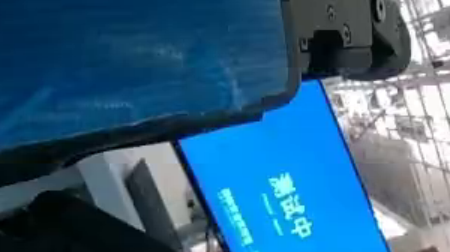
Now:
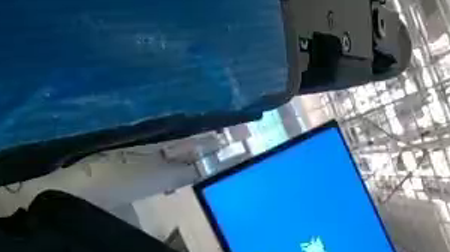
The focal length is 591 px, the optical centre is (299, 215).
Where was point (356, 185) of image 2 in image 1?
[328, 121]
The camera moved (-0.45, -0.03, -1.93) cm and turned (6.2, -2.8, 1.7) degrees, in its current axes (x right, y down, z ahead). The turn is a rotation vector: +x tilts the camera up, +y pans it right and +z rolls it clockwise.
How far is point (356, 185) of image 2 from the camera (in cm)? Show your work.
In image 1: (328, 121)
Lens distortion: small
Without the rotation = (328, 121) rotated by (-6.2, 2.8, -1.7) degrees = (355, 184)
Shift in x = 355 − 356 = -1 px, too small to triangulate
Depth by eye ≈ 131.3 cm
